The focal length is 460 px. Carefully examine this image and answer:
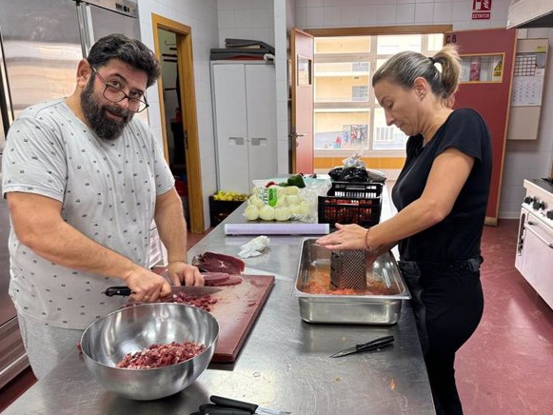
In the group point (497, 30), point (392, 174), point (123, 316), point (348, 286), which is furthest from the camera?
point (392, 174)

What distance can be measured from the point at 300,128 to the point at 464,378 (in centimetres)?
320

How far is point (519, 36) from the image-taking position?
492cm

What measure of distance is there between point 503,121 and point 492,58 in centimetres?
69

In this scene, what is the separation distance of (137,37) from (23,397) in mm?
3163

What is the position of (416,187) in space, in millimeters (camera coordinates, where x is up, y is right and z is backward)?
(66, 453, -1467)

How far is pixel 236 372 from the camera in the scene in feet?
3.67

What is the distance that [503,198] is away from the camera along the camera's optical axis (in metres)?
5.42

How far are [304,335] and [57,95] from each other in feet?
7.37

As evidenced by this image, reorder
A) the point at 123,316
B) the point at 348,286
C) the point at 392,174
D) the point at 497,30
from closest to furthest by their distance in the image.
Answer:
1. the point at 123,316
2. the point at 348,286
3. the point at 497,30
4. the point at 392,174

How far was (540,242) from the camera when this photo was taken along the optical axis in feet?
10.3

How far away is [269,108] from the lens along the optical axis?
520 centimetres

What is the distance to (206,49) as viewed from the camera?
5.14 m

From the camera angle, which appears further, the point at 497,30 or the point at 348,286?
the point at 497,30

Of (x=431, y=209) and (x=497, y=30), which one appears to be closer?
(x=431, y=209)

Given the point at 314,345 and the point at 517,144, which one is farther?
the point at 517,144

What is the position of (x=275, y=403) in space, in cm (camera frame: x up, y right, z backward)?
(-44, 0, -101)

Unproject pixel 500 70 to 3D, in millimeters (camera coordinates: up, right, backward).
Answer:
(1477, 2420, -4901)

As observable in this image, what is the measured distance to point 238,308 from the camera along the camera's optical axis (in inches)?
55.1

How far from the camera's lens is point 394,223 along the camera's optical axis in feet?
4.47

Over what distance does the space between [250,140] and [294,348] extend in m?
4.29

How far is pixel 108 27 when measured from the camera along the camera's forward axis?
3.21m

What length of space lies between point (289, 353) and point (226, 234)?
1.11 m
